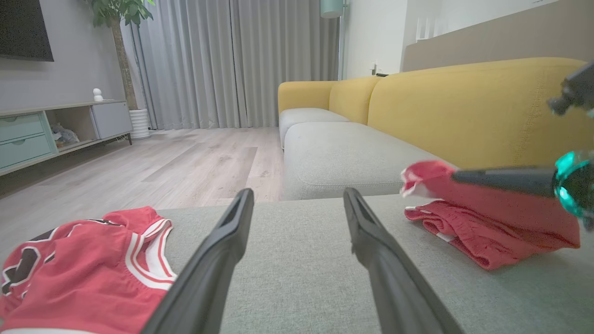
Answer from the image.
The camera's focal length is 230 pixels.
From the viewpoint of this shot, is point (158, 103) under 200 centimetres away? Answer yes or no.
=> No
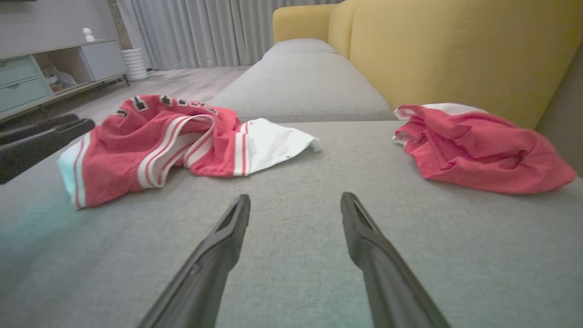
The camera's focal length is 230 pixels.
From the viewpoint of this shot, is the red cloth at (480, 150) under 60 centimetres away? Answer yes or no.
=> Yes
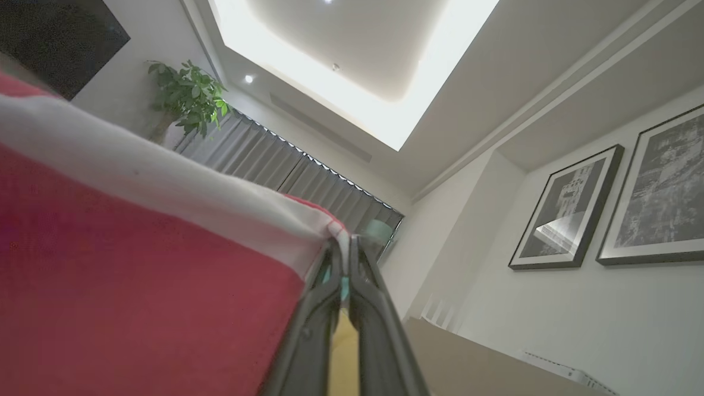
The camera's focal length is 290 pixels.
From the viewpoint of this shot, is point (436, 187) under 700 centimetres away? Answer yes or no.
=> Yes
